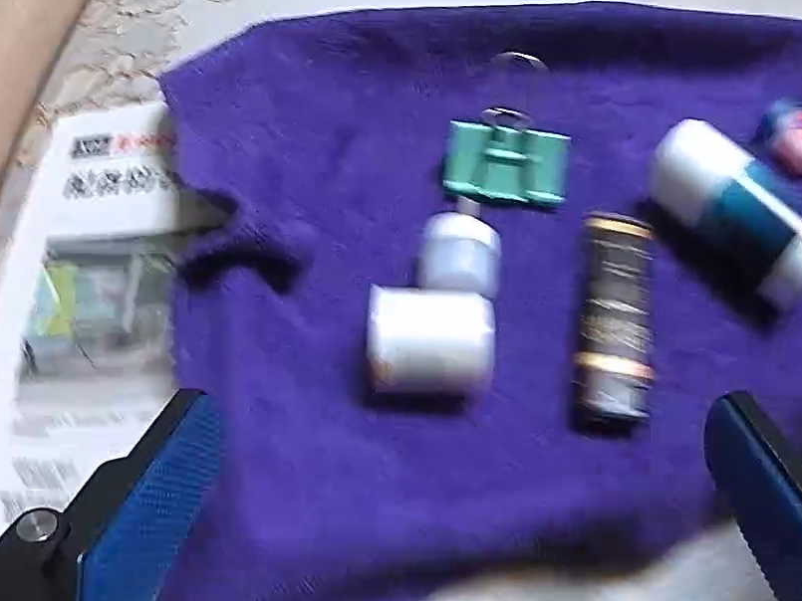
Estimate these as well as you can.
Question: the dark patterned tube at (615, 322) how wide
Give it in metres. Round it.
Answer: around 0.02 metres

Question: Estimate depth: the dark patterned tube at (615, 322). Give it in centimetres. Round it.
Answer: around 19 centimetres

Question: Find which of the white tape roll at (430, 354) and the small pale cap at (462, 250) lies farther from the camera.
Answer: the small pale cap

